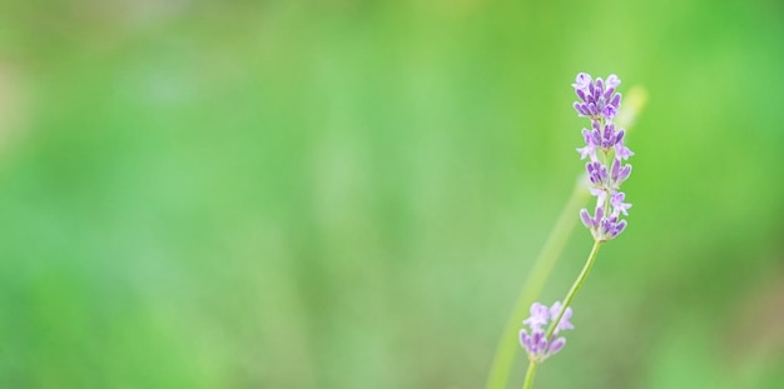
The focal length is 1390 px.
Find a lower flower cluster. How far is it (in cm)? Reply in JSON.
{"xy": [540, 330], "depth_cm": 33.0}
